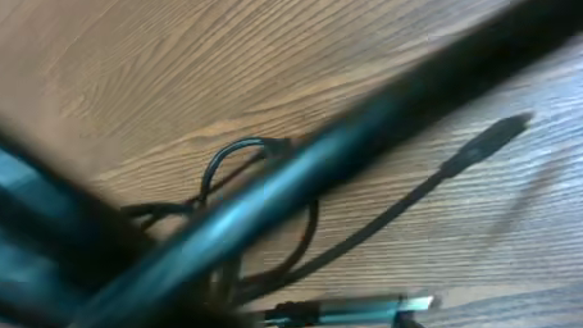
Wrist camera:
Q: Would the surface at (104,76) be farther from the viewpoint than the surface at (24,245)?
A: yes
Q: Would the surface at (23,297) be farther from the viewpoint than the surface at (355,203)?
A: no
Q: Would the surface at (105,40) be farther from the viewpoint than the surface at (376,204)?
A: yes
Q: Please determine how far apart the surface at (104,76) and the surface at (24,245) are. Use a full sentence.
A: The surface at (24,245) lies at a distance from the surface at (104,76) of about 50.9 cm.
